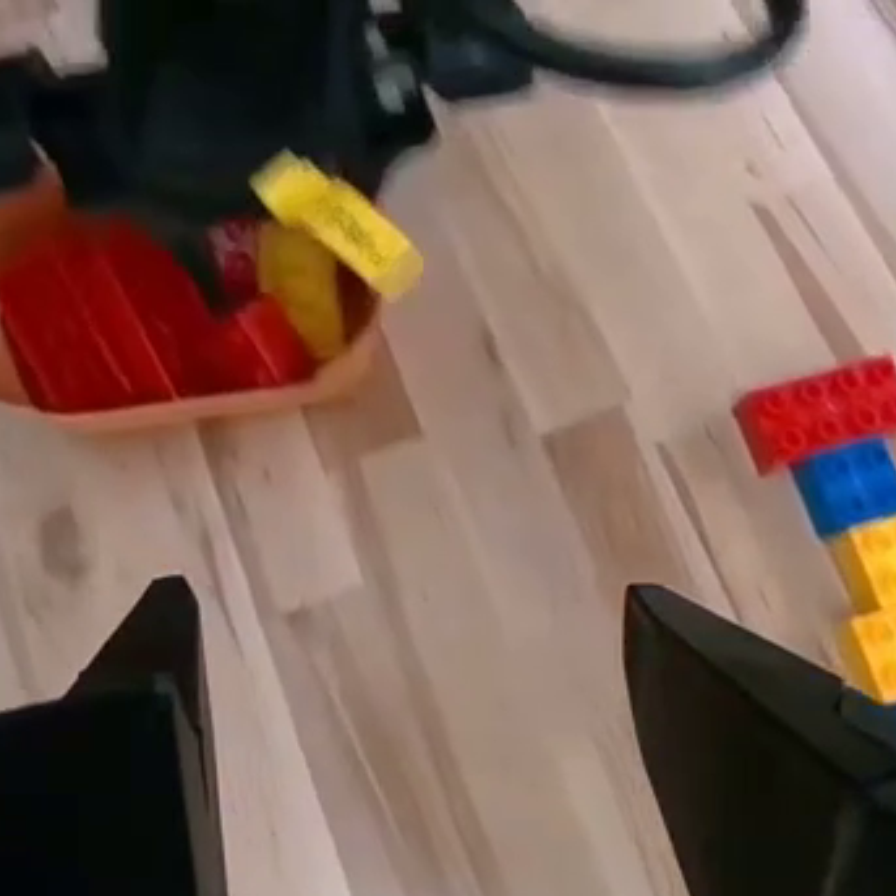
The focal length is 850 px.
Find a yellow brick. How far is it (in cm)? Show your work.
Pixel: (304, 283)
Edges: (268, 295), (337, 285)
Apparent size = √((337 - 268)² + (295 - 285)²) = 70 px
Real size ≈ 2.8 cm
Depth = focal length × real size / apparent size = 850 × 2.8 / 70 = 34.0 cm
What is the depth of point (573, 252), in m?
0.378
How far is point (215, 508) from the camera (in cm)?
34.4
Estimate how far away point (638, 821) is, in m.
0.313
